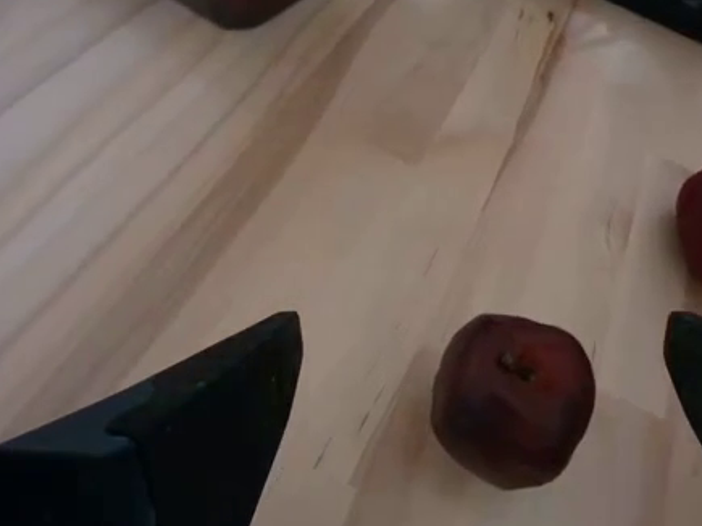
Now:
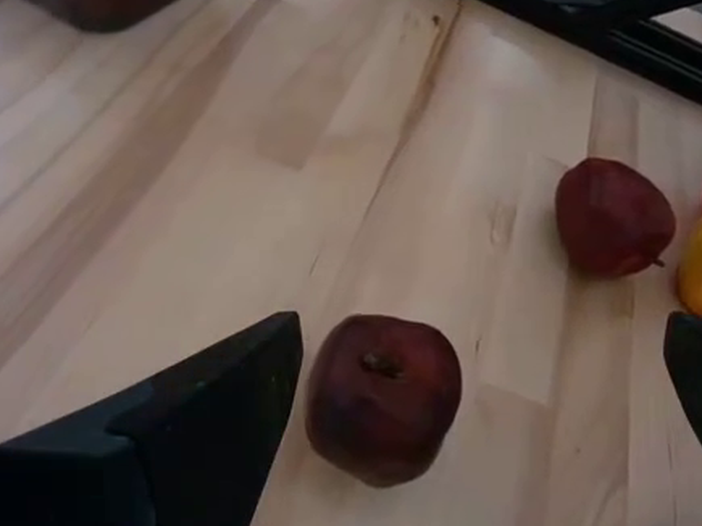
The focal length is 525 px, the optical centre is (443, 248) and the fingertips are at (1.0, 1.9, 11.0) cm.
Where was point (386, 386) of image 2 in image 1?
[520, 388]
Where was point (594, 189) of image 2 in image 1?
out of view
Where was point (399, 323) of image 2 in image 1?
[533, 324]
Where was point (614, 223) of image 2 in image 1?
out of view
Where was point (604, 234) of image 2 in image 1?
out of view
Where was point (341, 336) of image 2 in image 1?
[474, 334]
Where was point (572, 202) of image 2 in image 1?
[696, 208]
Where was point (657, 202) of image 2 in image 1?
out of view
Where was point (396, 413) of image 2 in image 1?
[529, 416]
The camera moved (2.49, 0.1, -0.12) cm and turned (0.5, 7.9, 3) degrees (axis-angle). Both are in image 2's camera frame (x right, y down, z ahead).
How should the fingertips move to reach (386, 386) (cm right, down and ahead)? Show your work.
Match in image 1: (520, 388)
Lens distortion: small
With the camera's turn undone = (520, 388) rotated by (-0.5, -7.9, -3) degrees = (454, 389)
Disparity in x = 454 − 386 = 68 px
Pixels from centre = 454 − 443 = 11 px
Depth = (focal length × move right − pixels from centre × move ahead) / disparity = (525 × 2.49 − 11 × (-0.12)) / 68 = (1307.25 − (-1.32)) / 68 = 1308.57 / 68 = 19.2 cm
Right of the camera = (x − centre x) × depth / focal length = (386 − 443) × 19.2 / 525 = -2.1 cm
Down from the camera = (y − centre y) × depth / focal length = (386 − 248) × 19.2 / 525 = 5.0 cm
From the fingertips = (right, down, depth) − fingertips = (-2.1, 5.0, 19.2) − (1.0, 1.9, 11.0) = (-3.1, 3.1, 8.2) cm
Between the fingers? no
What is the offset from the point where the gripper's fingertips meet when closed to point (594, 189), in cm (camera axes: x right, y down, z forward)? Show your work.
Match in image 1: out of view, so can't triangulate
Depth by eye ≈ 31.7 cm
Right of the camera = (x − centre x) × depth / focal length = (594 − 443) × 31.7 / 525 = 9.1 cm
Down from the camera = (y − centre y) × depth / focal length = (189 − 248) × 31.7 / 525 = -3.6 cm
From the fingertips = (right, down, depth) − fingertips = (9.1, -3.6, 31.7) − (1.0, 1.9, 11.0) = (8.1, -5.5, 20.7) cm
Between the fingers? no
